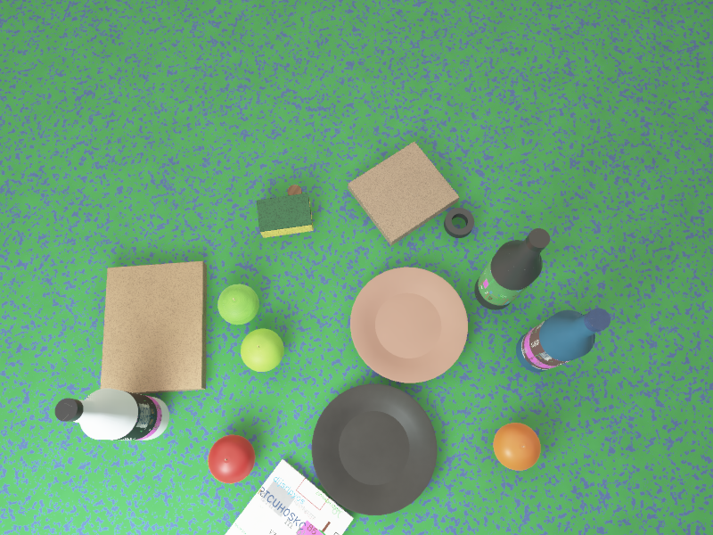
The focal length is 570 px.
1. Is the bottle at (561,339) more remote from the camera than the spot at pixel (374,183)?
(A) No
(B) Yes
A
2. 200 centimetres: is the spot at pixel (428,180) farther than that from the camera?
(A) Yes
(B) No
B
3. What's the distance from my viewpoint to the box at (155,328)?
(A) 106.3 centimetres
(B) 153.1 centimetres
A
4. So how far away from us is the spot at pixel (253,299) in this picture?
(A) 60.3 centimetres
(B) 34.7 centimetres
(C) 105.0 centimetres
C
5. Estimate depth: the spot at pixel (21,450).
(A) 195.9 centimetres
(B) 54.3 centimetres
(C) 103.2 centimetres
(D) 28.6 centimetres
C
